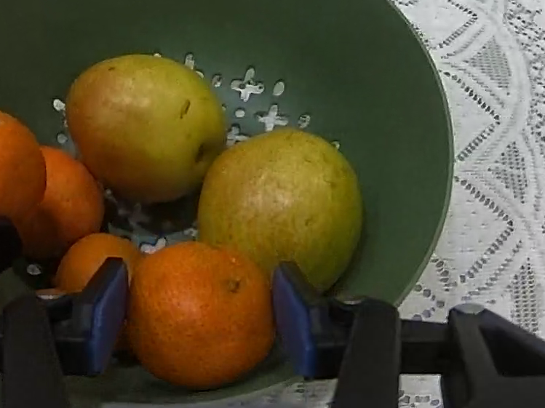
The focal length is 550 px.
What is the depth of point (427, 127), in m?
0.18
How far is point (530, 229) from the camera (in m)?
0.24
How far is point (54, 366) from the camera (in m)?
0.07
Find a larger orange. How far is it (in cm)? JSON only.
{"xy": [200, 319], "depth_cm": 13.2}
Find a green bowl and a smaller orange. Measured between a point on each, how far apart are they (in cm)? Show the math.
Green bowl: at (289, 33), depth ≈ 24.9 cm
Smaller orange: at (70, 211), depth ≈ 20.5 cm
Difference in the image plane ≈ 11.9 cm
Depth difference = 24.9 - 20.5 = 4.4 cm
Straight-line distance = sqrt(difference in the image plane^2 + depth difference^2) = sqrt(11.9^2 + 4.4^2) = 12.7 cm
